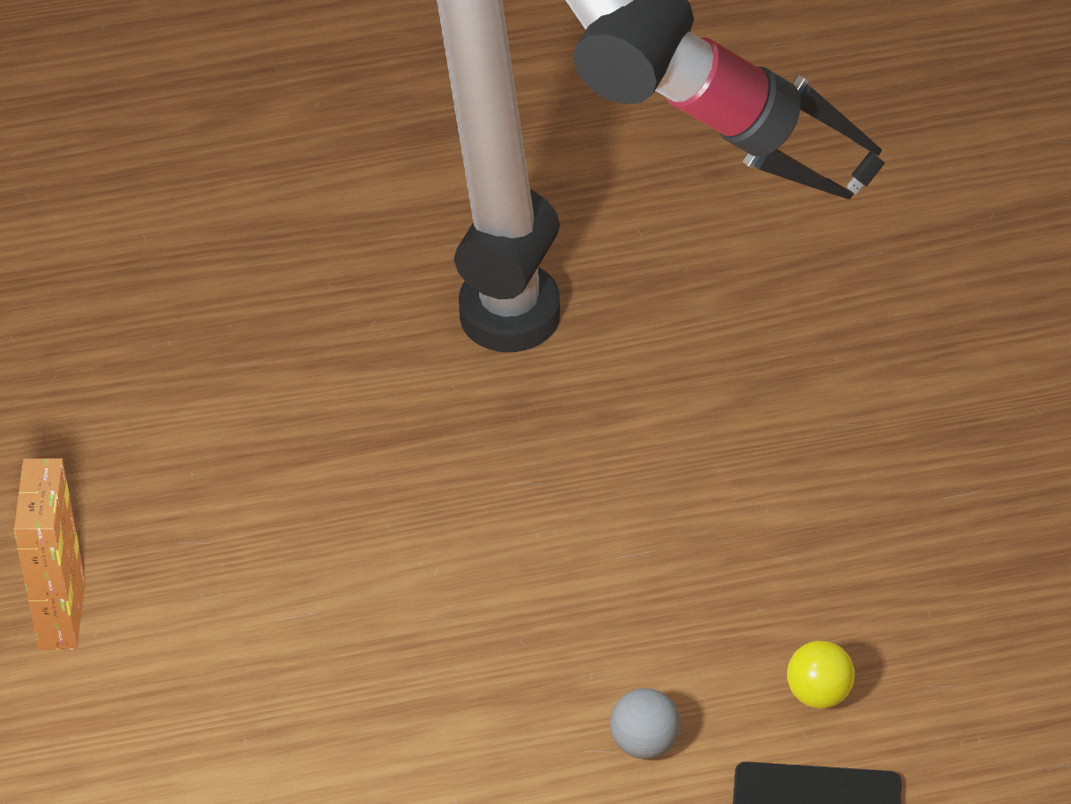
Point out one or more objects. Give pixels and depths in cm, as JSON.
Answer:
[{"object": "box", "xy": [49, 553], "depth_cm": 334.0}]

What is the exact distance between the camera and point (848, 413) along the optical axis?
363.5 cm

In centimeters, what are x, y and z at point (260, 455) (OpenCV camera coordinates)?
(-28.2, 5.4, 361.3)

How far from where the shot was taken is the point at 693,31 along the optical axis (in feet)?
13.160

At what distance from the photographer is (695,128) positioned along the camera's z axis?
3910 millimetres

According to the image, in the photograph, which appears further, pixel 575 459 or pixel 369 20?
pixel 369 20

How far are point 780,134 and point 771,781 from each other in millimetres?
609

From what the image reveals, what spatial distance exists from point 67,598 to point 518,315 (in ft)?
1.939

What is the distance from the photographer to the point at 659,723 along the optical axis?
331.3 cm

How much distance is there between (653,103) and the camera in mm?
3937

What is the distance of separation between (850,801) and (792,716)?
0.115 metres

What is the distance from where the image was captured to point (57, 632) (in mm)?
3434

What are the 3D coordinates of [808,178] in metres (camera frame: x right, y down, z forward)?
(0.256, -0.210, 3.311)

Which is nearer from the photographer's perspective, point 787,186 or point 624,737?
point 624,737

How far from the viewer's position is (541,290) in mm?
3707

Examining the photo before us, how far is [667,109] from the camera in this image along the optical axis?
393.0 centimetres

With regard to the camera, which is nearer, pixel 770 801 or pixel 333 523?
pixel 770 801

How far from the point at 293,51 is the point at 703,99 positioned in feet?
3.023
